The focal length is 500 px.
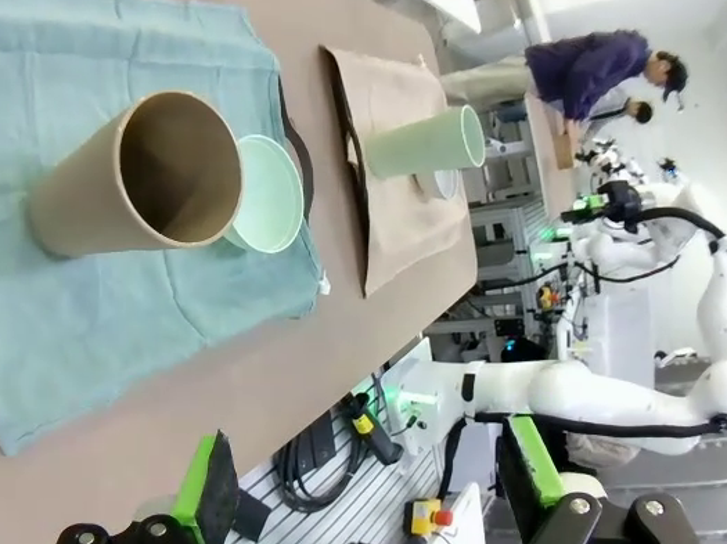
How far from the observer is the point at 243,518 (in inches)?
24.90

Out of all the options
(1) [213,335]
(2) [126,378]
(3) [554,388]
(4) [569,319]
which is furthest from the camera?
(4) [569,319]

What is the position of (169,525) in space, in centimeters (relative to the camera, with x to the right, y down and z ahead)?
(-3.9, 5.2, 8.9)

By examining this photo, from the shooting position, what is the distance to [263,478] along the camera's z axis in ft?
2.295

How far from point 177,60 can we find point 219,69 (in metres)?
0.056

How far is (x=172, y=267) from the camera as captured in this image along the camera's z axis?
1.384 ft

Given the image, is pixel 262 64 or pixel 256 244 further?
pixel 262 64

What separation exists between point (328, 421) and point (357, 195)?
38.0 cm

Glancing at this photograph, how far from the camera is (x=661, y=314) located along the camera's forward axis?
381.7 cm

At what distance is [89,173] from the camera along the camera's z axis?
0.748 feet

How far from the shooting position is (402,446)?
3.336 ft

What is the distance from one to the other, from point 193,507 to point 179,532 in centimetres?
1.1

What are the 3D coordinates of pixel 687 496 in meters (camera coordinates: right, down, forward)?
(2.436, 1.679, 2.936)

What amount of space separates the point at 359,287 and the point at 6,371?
487 mm

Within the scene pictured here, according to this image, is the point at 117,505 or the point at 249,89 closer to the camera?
the point at 117,505

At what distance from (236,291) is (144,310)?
0.107 metres

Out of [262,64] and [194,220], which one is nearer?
[194,220]

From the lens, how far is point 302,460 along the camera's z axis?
0.755m

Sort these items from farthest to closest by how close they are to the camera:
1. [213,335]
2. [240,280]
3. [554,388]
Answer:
[554,388], [240,280], [213,335]

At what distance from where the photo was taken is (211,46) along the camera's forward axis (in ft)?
1.504

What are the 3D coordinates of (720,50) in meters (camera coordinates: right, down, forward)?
(3.298, -2.001, 3.439)

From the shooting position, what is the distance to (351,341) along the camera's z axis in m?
0.668

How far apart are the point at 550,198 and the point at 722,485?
280.8 cm
